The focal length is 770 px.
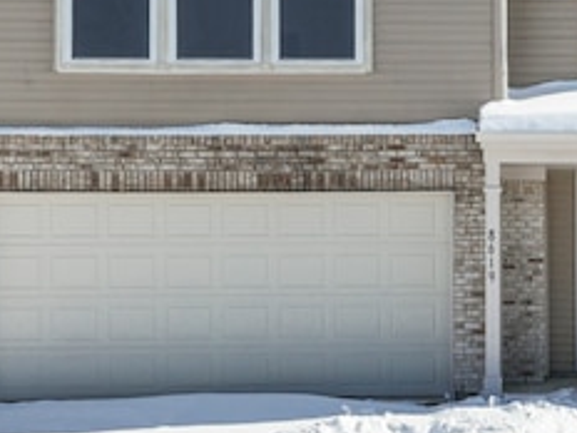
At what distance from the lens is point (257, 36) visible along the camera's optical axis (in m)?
8.67

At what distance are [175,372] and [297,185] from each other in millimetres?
2479

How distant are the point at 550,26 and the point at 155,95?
4828 mm

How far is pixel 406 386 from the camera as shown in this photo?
864cm

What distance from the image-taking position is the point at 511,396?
8133 mm

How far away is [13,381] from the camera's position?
9.18 m

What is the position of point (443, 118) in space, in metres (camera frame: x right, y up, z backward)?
(1.76, 1.10, -8.42)

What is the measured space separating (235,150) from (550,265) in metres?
4.18

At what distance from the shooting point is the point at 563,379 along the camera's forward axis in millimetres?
9011

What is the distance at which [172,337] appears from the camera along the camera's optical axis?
8.94 m

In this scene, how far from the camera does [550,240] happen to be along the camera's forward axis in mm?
9360

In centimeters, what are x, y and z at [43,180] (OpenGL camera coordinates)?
(-262, 41, -891)

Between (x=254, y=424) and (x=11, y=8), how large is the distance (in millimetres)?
5229

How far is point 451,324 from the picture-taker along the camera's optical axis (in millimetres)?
8538

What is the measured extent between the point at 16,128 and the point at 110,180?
1.17 metres

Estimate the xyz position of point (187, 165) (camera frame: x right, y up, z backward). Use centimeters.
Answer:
(-106, 57, -870)

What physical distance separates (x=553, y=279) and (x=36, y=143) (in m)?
6.30

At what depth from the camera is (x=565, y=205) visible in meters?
9.31
